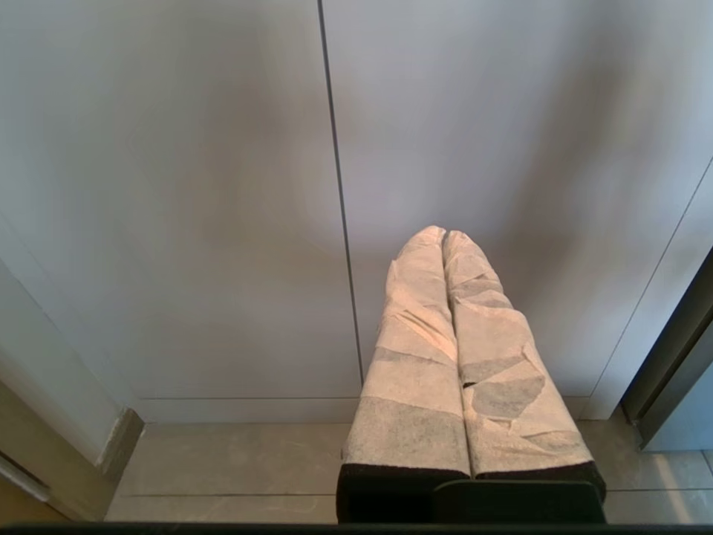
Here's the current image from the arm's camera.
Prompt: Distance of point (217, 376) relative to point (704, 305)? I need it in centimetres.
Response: 80.7 centimeters

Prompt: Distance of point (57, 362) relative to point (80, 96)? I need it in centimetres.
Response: 41.9 centimeters

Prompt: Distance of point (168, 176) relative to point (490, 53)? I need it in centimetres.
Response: 38.0 centimeters

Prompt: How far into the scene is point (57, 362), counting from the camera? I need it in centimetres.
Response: 75.0 centimeters

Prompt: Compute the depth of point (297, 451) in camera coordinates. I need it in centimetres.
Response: 95.7 centimeters

